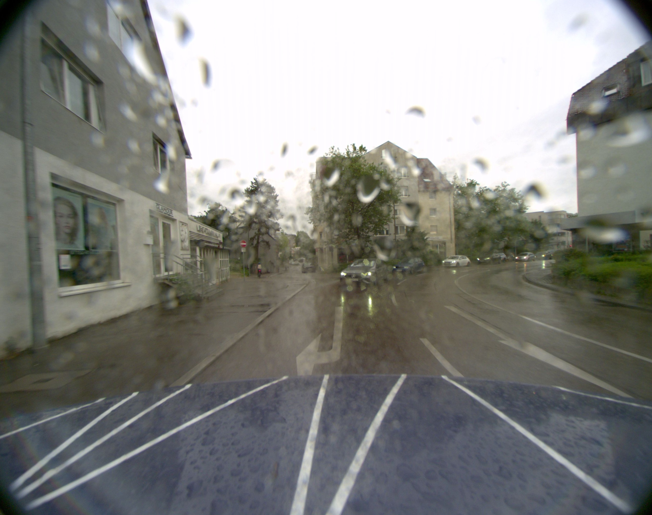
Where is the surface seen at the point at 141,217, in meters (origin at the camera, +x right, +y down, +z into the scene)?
(-5.98, -1.38, 7.38)

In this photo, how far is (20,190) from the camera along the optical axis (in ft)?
12.0

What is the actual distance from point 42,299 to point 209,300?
4.19 m

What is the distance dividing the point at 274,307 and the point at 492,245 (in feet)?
160

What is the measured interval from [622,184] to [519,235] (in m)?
32.0

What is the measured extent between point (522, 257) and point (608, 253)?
26.9 metres

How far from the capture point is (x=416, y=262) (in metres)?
22.3

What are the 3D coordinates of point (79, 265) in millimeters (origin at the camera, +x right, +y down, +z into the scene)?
(-5712, 130, 5280)

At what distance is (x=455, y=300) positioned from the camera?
8.99 metres

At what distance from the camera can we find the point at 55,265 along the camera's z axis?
4.69 m

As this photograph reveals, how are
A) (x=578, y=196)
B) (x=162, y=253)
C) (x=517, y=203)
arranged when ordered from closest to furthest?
1. (x=162, y=253)
2. (x=578, y=196)
3. (x=517, y=203)

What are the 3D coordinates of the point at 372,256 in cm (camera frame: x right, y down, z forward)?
(522, -40, 2626)

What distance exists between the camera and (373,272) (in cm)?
1249

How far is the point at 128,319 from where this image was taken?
6465mm

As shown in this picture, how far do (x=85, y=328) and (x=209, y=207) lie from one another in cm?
4080

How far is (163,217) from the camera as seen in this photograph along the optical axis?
8.79m

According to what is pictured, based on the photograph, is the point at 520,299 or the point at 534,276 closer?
the point at 520,299

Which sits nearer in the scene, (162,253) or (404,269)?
(162,253)

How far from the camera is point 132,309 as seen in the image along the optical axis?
263 inches

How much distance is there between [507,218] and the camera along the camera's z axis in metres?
38.0

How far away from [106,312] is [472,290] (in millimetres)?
14280

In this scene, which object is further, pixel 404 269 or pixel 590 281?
pixel 404 269

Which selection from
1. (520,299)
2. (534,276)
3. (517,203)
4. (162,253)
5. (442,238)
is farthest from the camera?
(517,203)
